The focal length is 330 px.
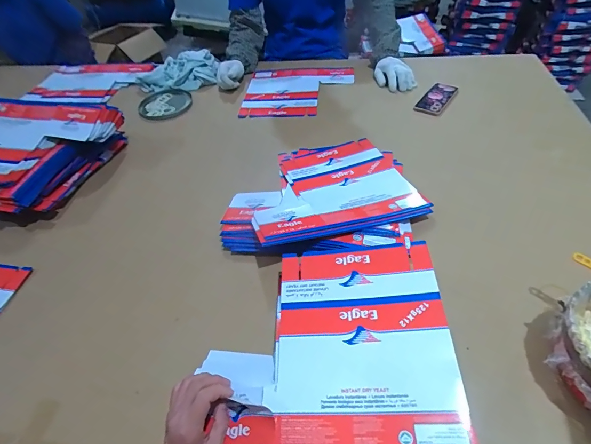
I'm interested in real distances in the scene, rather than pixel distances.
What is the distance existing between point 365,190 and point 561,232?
15.85 inches

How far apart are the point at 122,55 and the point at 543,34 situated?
100.23 inches

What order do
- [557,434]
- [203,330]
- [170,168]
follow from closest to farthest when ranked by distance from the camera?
1. [557,434]
2. [203,330]
3. [170,168]

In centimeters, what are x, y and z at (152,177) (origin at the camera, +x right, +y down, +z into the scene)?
(-34.8, -10.7, 80.7)

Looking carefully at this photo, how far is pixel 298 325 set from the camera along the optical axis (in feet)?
1.620

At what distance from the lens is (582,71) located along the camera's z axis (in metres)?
1.916

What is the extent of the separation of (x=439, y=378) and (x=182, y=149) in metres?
0.761

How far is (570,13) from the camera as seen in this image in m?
1.722

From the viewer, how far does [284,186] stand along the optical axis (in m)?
0.754

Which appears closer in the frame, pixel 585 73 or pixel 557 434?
pixel 557 434

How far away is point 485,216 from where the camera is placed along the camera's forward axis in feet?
2.461

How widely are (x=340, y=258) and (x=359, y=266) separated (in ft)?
0.113

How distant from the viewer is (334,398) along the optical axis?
43.0 centimetres

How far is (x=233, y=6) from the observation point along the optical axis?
1.155 meters

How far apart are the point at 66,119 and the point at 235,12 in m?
0.687

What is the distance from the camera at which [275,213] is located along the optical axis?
25.66 inches

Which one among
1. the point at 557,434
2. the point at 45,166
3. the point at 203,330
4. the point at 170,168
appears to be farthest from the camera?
the point at 170,168

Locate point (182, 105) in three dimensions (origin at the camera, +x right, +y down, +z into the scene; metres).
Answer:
(-0.358, -0.368, 1.047)

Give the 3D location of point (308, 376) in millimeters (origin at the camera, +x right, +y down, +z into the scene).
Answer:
(18, 209, 448)

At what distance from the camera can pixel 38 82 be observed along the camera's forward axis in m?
1.078

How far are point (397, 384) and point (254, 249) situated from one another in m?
0.338

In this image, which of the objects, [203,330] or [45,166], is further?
[45,166]

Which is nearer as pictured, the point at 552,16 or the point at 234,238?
the point at 234,238
